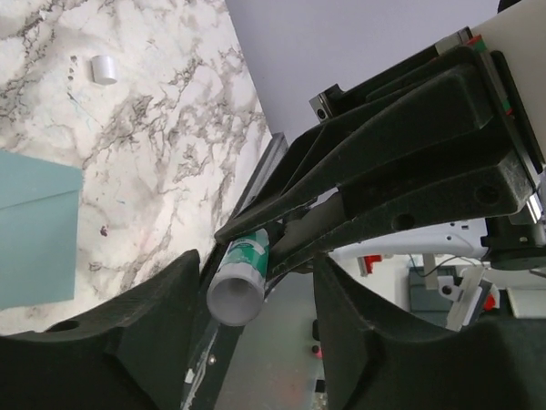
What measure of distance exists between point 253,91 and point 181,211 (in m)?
0.340

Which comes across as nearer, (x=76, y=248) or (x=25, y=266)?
(x=25, y=266)

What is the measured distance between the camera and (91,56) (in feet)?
1.103

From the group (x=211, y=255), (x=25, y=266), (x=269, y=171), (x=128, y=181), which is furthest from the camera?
(x=269, y=171)

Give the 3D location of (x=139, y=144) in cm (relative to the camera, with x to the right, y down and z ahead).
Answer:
(-14.3, -6.5, 38.4)

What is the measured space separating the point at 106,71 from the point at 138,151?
0.276ft

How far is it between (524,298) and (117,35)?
345.4cm

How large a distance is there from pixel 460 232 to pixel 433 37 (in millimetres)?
360

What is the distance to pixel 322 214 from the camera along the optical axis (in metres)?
0.169

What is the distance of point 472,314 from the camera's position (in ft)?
2.212

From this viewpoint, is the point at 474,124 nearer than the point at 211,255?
Yes

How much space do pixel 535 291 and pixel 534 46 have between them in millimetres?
3533

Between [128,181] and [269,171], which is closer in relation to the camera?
[128,181]

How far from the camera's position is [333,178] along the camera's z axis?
0.495 feet

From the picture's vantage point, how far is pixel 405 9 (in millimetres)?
585

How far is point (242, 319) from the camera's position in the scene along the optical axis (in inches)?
4.85

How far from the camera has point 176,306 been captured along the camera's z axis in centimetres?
10.2

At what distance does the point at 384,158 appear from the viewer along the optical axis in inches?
5.59

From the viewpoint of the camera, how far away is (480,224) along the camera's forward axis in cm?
42.7

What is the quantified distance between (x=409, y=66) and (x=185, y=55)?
1.316 feet

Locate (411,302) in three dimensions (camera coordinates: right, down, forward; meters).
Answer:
(1.050, 0.741, 2.671)

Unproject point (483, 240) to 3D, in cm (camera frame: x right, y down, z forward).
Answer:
(25.4, 4.3, 42.5)

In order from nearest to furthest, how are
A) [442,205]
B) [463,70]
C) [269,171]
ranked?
[463,70] < [442,205] < [269,171]
